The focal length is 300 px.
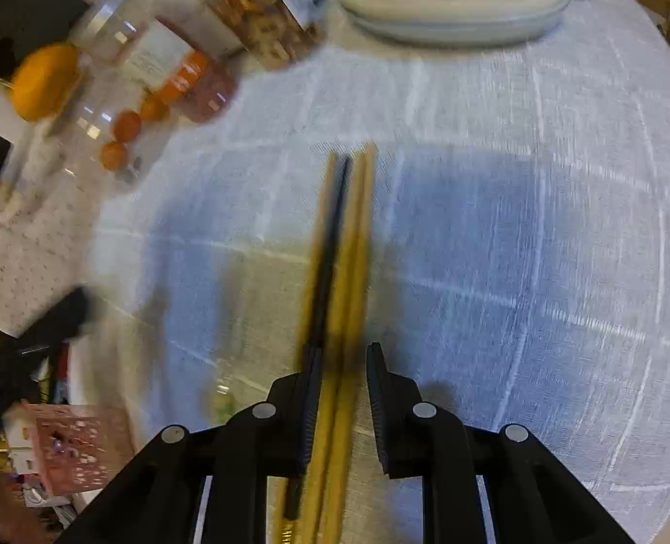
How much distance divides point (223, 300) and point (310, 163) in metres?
0.094

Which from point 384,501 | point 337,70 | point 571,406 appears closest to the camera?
point 571,406

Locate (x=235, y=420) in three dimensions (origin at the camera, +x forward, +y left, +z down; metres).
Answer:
(0.072, 0.027, 0.040)

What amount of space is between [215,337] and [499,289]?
0.506 feet

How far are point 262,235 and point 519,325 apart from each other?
5.42 inches

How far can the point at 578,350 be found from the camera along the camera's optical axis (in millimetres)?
91

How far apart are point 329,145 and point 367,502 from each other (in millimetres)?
188

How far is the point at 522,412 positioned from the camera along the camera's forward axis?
0.314ft

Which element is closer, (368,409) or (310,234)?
(368,409)

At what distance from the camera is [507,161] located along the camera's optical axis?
11.6cm

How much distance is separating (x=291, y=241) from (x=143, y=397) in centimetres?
18.1

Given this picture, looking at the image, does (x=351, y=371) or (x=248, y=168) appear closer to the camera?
(x=351, y=371)

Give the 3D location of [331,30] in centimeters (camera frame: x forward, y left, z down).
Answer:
(18.4, 0.5, -19.4)

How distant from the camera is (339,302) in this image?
0.453ft

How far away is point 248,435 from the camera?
0.216 feet

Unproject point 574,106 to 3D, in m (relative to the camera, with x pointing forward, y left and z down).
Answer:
(0.103, -0.125, -0.089)

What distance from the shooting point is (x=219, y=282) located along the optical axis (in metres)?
0.174

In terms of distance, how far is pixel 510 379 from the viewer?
10.1 cm

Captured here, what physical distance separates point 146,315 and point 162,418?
8.1 centimetres

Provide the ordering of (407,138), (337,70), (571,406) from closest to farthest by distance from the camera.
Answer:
(571,406) < (407,138) < (337,70)

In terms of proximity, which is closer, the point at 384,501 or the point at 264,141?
the point at 384,501

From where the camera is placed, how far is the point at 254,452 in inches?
2.39

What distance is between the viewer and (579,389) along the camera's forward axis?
0.087 meters
